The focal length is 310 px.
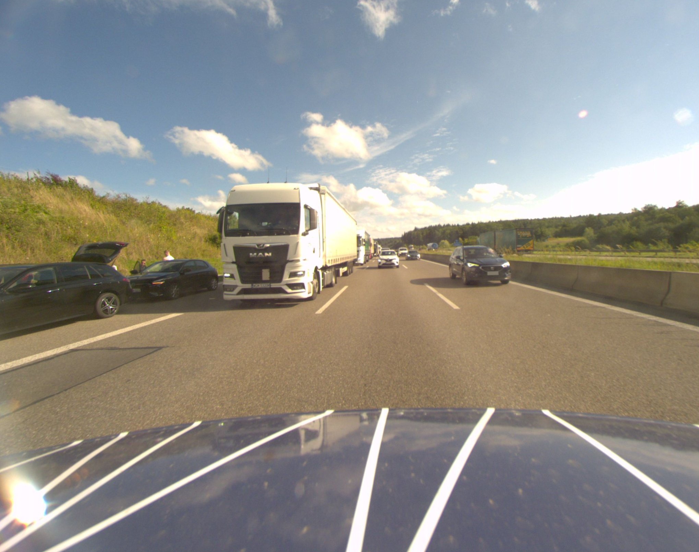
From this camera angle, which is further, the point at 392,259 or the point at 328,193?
the point at 392,259

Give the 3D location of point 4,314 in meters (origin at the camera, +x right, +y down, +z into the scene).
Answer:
(-6.31, 0.66, 6.69)

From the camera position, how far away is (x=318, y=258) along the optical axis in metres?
10.8

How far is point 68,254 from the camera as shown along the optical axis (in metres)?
17.6

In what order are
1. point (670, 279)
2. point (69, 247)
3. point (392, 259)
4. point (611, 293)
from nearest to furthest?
1. point (670, 279)
2. point (611, 293)
3. point (69, 247)
4. point (392, 259)

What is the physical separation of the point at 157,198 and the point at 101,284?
3158cm

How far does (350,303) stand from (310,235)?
257cm

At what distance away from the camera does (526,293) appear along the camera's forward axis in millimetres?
10215

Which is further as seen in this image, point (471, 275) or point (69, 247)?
point (69, 247)

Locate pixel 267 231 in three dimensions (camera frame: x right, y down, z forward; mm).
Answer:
(-2235, -1280, 9077)

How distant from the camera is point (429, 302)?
9473 mm

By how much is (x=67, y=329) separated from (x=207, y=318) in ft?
9.73

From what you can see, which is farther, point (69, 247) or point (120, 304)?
point (69, 247)

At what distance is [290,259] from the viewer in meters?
8.99

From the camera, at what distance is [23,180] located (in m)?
23.5

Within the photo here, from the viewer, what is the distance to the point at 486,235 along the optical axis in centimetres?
5321

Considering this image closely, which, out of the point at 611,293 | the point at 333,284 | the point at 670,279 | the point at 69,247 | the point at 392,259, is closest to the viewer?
the point at 670,279

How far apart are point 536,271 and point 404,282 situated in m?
6.04

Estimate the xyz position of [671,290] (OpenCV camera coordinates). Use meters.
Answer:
(7.53, 0.36, 6.50)

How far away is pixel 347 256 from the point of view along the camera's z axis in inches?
715

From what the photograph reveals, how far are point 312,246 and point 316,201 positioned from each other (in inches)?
79.6

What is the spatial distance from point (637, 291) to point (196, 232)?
35080 millimetres

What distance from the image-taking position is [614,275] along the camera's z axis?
8.39 m
